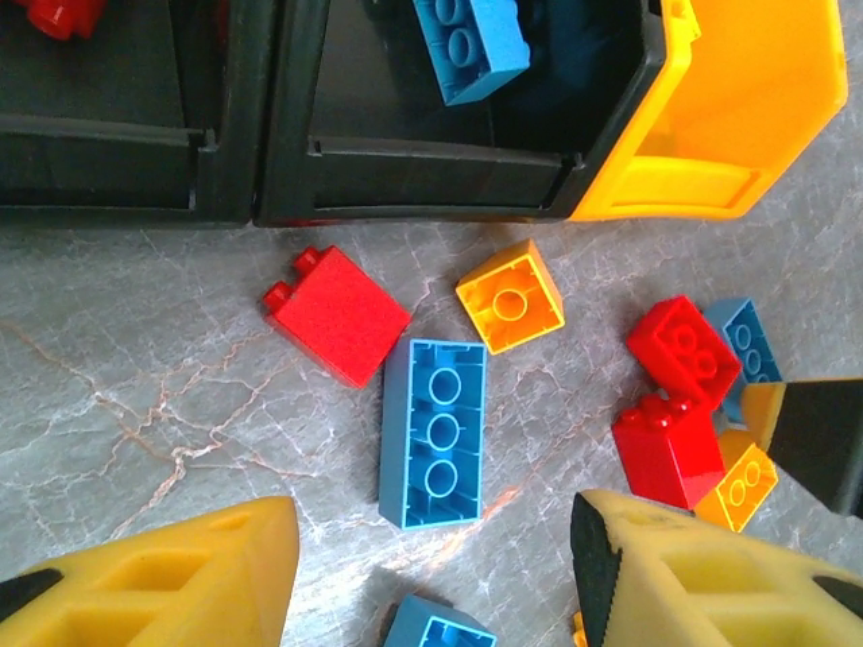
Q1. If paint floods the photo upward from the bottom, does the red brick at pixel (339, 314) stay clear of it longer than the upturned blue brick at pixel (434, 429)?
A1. yes

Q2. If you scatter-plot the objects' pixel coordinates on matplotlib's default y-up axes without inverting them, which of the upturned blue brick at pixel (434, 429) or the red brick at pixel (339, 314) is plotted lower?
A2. the red brick

